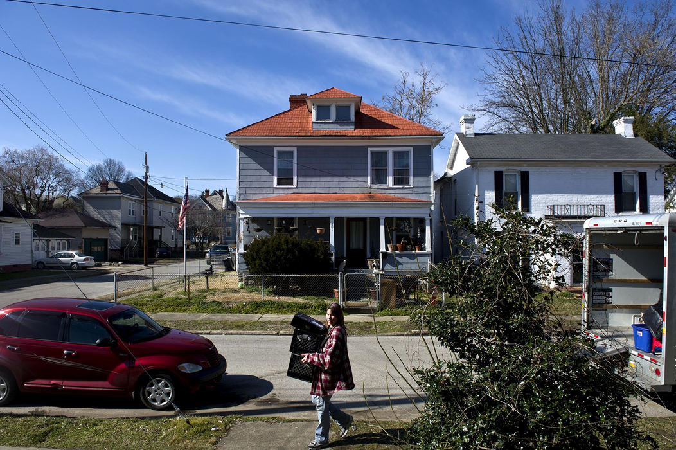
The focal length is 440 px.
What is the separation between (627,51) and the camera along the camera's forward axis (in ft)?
111

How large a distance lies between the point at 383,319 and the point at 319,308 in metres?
2.16

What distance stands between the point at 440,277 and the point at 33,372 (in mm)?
5874

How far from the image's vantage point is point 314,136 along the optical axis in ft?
66.1

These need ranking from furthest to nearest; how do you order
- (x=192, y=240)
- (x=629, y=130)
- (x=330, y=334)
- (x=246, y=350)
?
(x=192, y=240)
(x=629, y=130)
(x=246, y=350)
(x=330, y=334)

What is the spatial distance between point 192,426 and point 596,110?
129 feet

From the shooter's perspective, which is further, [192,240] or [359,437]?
[192,240]

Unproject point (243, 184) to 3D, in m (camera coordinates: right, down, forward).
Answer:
(-4.37, -1.87, 20.38)

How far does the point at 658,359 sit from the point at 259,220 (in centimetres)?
1676

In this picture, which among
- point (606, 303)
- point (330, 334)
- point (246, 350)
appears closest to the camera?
point (330, 334)

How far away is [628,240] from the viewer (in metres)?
7.83

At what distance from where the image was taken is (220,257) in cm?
3006

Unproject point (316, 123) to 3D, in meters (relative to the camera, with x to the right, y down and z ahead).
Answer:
(-1.03, -4.89, 21.05)

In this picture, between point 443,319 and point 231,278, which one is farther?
point 231,278

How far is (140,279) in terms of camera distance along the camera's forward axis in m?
21.9

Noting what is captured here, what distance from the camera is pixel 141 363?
6.09 meters

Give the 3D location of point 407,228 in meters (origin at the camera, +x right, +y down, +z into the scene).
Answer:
(3.03, 0.15, 19.06)

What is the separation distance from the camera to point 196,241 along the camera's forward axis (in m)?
56.7

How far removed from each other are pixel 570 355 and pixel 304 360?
265 cm

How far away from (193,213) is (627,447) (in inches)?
2282

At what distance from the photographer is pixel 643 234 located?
302 inches

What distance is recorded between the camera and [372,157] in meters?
20.6

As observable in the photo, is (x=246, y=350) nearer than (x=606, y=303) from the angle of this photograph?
No
